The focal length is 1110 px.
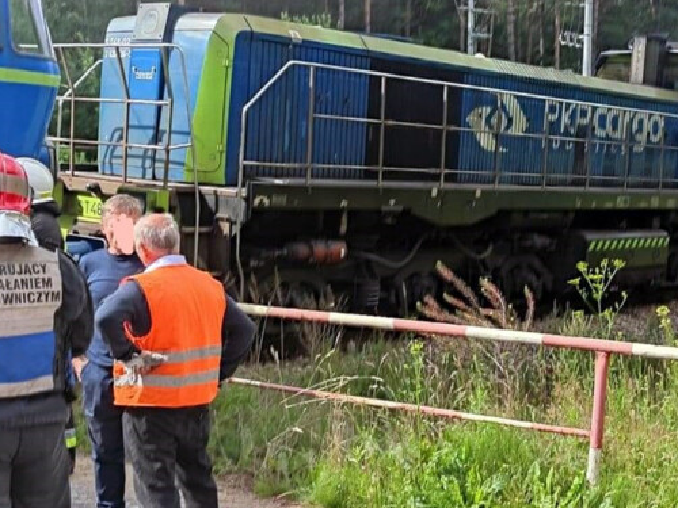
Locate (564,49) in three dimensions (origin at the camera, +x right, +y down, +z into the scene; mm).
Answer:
(8473, -7691, 41847)

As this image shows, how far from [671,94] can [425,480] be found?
12781mm

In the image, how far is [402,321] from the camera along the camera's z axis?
6.04 metres

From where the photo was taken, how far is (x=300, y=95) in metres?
10.7

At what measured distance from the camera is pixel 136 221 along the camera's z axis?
16.3 feet

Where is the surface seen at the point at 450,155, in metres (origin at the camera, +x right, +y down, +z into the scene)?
(1.25, -1.11, 12.42)

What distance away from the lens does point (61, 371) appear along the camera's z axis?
12.1 ft

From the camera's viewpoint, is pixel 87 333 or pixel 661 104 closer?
pixel 87 333

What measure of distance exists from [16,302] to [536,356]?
501cm

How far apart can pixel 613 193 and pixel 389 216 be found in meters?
4.51

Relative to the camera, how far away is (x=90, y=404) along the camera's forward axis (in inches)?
189

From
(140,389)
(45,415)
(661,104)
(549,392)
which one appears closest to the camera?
(45,415)

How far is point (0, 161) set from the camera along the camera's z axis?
139 inches

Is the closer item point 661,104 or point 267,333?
point 267,333

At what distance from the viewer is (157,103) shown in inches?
352

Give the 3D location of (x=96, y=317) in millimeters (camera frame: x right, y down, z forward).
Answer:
(-969, 255, 4395)

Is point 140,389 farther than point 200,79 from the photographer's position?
No

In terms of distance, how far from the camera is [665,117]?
16.3m

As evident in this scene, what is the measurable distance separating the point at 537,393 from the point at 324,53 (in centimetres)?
487

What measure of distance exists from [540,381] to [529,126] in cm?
642

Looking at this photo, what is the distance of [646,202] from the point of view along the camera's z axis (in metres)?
15.0

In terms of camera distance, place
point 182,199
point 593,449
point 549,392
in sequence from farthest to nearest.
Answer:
point 182,199 → point 549,392 → point 593,449

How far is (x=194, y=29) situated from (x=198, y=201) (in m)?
1.81
